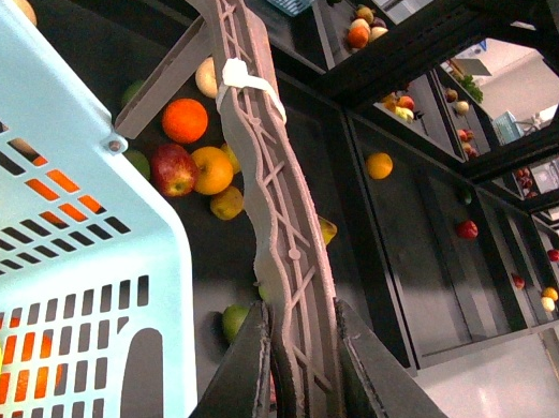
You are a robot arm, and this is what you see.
Measured from the camera, the farther of the point at (185,170) and the point at (306,6) is the point at (306,6).
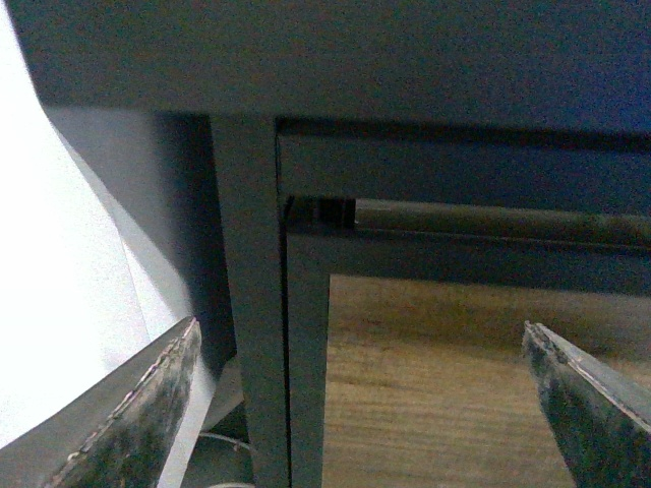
Measured from the camera, the farther of the point at (78,448) and the point at (552,333) is the point at (552,333).
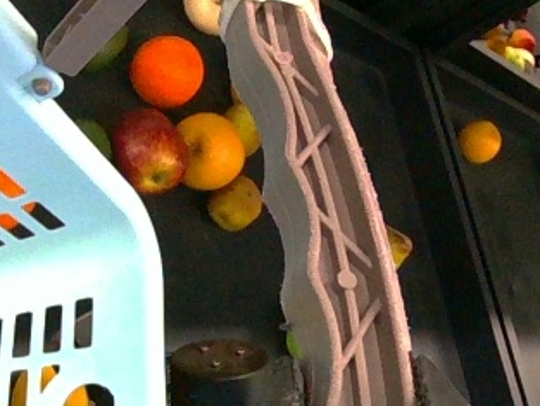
Measured from the camera, the farther of the point at (283,206) and the point at (459,178) is the point at (459,178).
